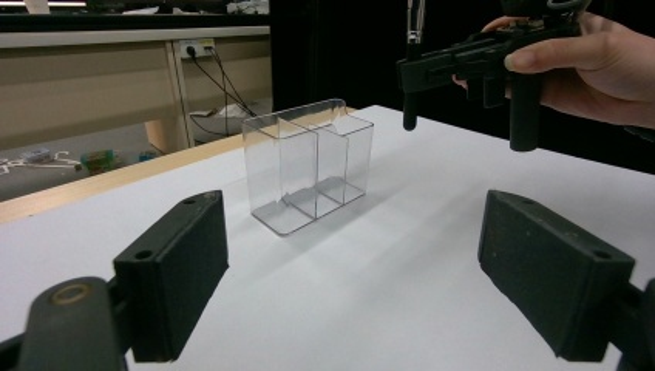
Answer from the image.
Who's farther from the camera here, pixel (28, 44) or the bin @ (309, 166)?
pixel (28, 44)
Between pixel (64, 228) and pixel (564, 254), which is further from where the shot was taken?
pixel (64, 228)
Find the depth of pixel (65, 50). Report lengths in mm. A rough figure will do.
1297
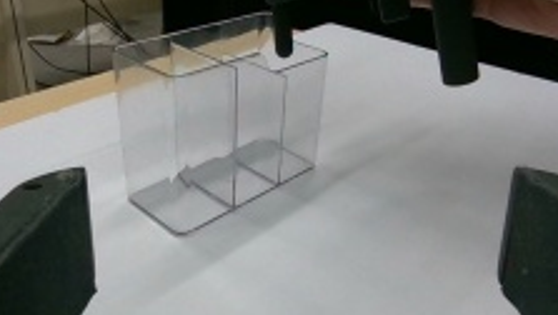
Who's farther from the camera here, pixel (113, 11) or pixel (173, 293)?
pixel (113, 11)
Find the depth of pixel (471, 103). Report lengths in mm. A rough figure will do.
518
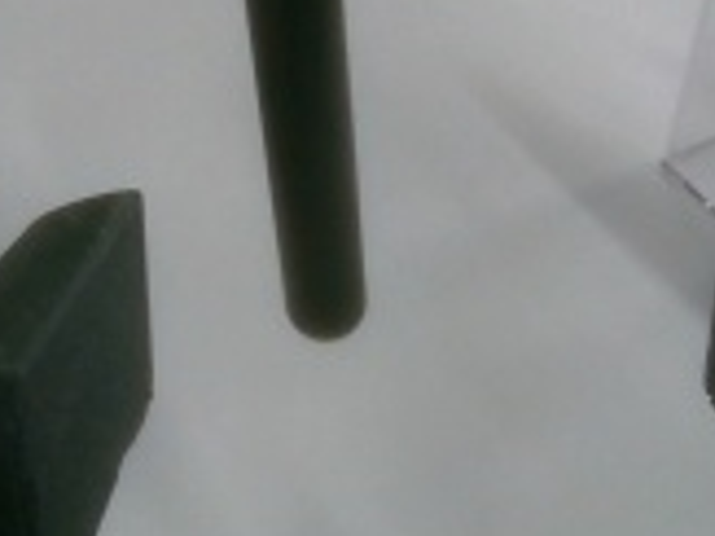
Who's farther from the camera here, the thin dark handle @ (296, 85) or pixel (199, 252)?
pixel (199, 252)
Find the depth of pixel (243, 129). Report lengths in mm. A rough figure will do.
281
